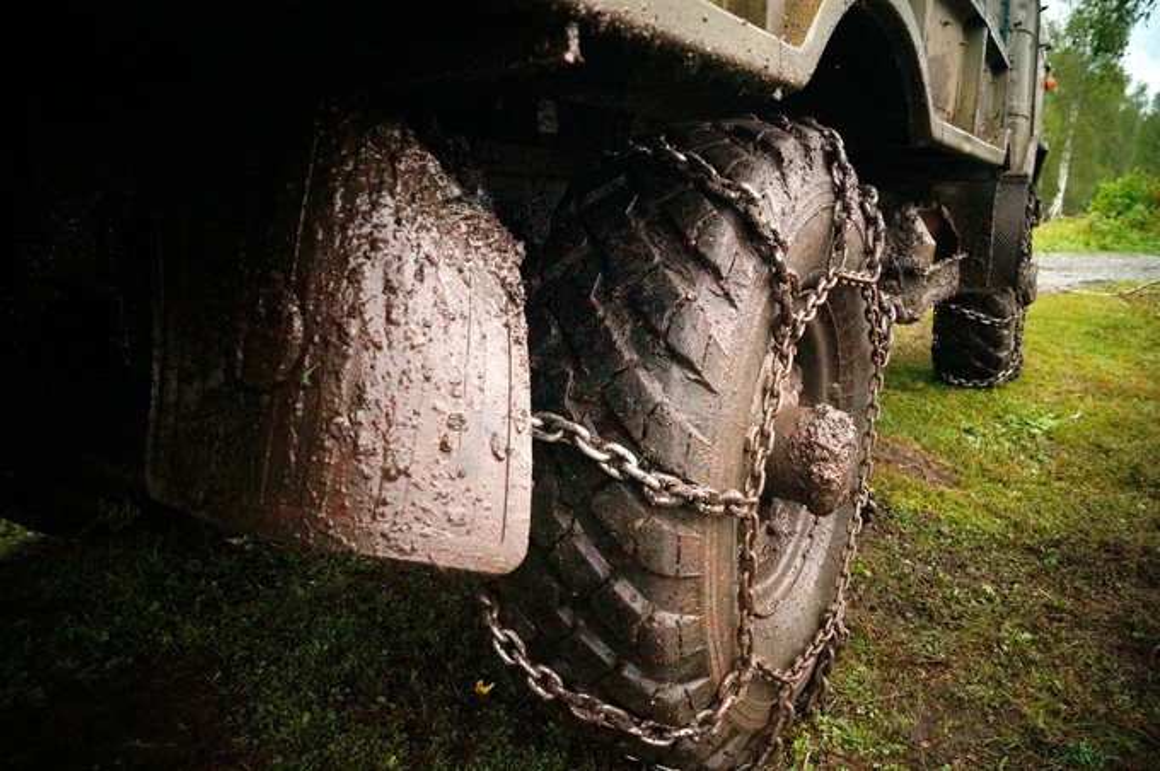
In camera coordinates, the tire chain located at (756, 476) has a depth of 1.36 metres.
From where the picture was taken, the mud-covered metal panel is about 1.07 metres away.
The vector from the point at (258, 284) to the mud-covered metal panel located at (340, 347) has a length of 0.14 metres.
The camera is separated from the point at (626, 403) by 1.26 metres.
The segment joining the tire chain located at (756, 476) and the point at (574, 427) has a length of 0.34 metres.
The straight-line distance between the point at (626, 403) and the point at (904, 111) is 1.13 metres.
Depth-wise, of the point at (904, 111) and the point at (574, 427), the nearer is the point at (574, 427).
